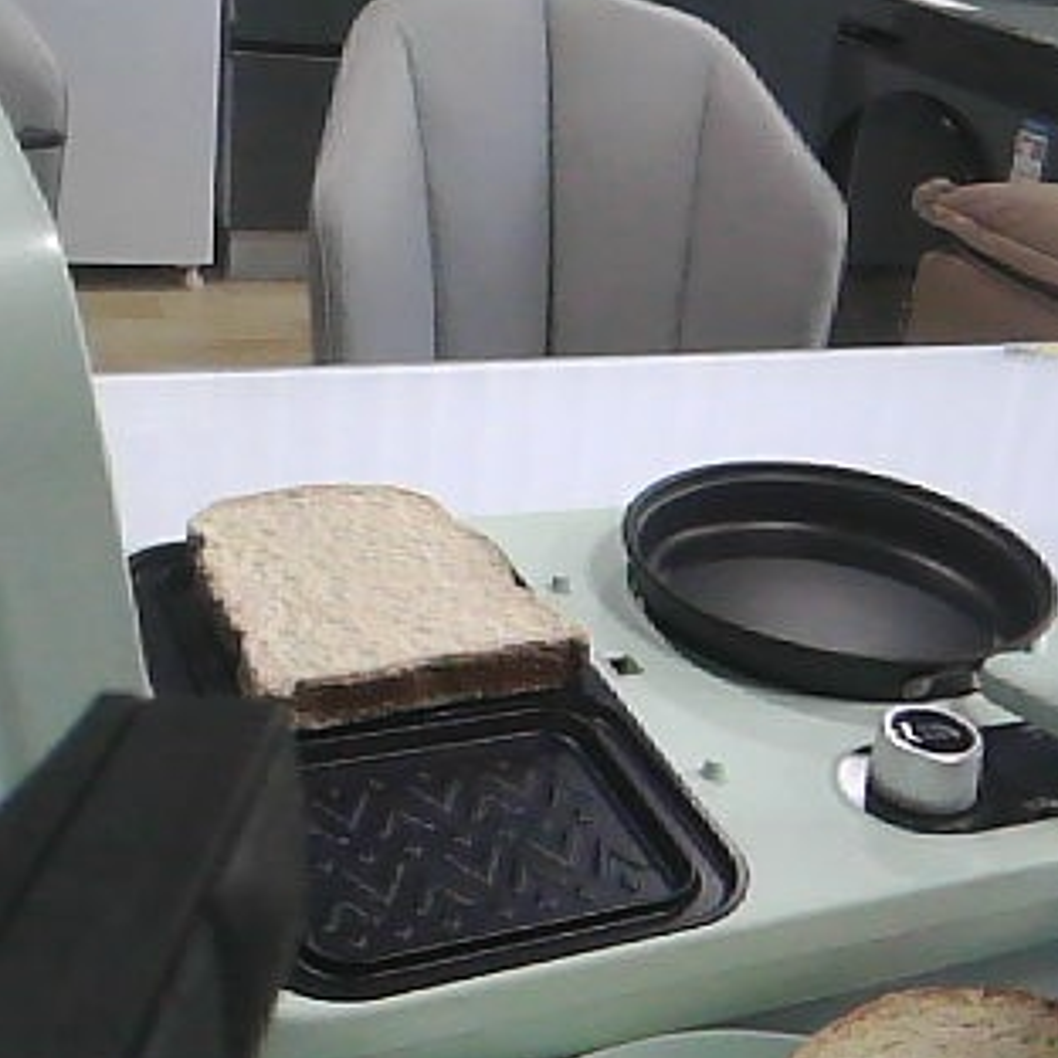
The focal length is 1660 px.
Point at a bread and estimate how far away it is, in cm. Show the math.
Location: (367, 608)
Endpoints: (221, 622), (515, 571)
Apparent size = sqrt((515 - 221)^2 + (622 - 571)^2) = 298 px
Physical size: about 10.1 cm
Depth = focal length * physical size / apparent size = 1660 * 10.1 / 298 = 56.3 cm
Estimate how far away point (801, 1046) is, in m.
0.451
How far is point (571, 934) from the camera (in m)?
0.433
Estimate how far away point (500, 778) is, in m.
0.498
